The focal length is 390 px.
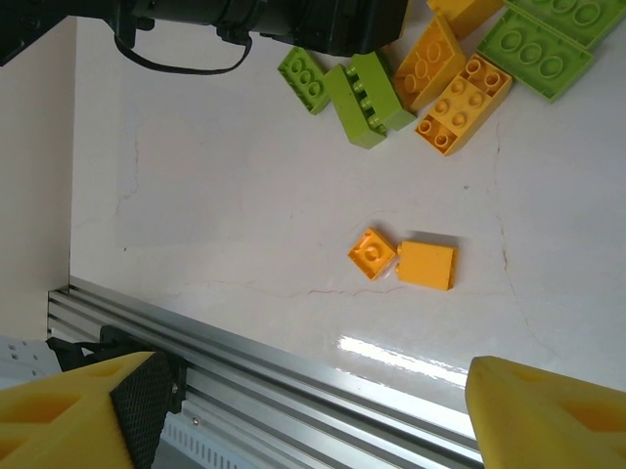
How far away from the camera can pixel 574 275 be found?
9.48 inches

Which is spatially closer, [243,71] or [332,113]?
[332,113]

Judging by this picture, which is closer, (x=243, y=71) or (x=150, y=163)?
(x=243, y=71)

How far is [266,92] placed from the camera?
38.9 cm

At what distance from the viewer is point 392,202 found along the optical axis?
1.023 ft

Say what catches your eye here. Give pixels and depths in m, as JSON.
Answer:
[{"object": "aluminium rail", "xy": [293, 362], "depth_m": 0.377}]

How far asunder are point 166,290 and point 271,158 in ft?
0.77

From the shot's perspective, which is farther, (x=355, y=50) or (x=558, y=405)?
(x=355, y=50)

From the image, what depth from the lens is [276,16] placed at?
0.23 metres

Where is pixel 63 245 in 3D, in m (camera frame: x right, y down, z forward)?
(-0.471, 0.021, 0.723)

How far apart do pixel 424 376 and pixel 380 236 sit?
0.11 metres

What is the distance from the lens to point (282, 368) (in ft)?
1.27

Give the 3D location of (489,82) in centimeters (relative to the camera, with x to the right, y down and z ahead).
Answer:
(11.9, -10.1, 25.4)

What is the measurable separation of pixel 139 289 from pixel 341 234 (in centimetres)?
33.7

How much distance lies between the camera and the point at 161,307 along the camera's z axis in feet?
1.65

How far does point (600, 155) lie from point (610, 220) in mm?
40

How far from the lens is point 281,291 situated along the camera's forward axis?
0.38 m

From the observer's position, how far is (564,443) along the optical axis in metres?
0.06
